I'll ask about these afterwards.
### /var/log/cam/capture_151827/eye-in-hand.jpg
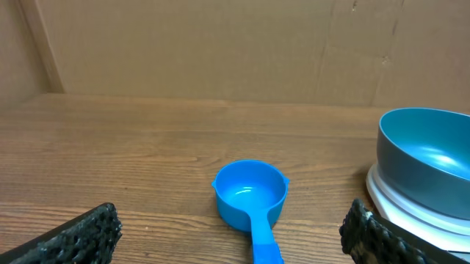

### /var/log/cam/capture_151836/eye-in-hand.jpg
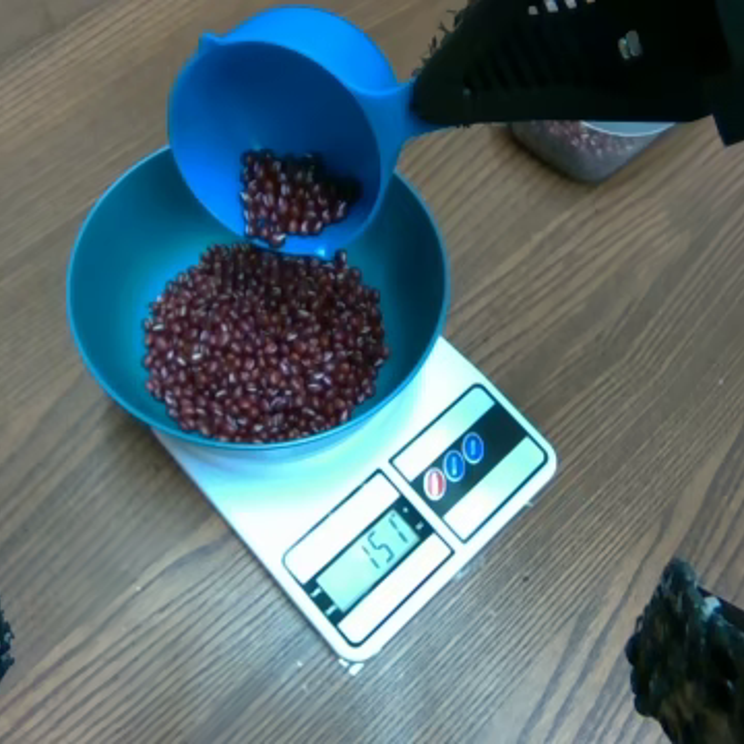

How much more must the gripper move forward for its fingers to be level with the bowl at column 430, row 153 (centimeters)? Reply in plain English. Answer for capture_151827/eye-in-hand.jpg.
22.7 cm.
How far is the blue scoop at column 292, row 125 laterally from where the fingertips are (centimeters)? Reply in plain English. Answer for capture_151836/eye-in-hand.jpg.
Best guess: 1.5 cm left.
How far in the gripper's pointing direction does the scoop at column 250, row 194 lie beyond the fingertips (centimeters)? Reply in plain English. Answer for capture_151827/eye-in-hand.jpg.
Approximately 18.0 cm.
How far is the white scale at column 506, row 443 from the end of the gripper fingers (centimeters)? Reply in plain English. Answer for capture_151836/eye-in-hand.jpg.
About 27.3 cm.
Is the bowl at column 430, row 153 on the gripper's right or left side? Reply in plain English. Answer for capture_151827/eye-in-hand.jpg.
It's right for the bowl at column 430, row 153.
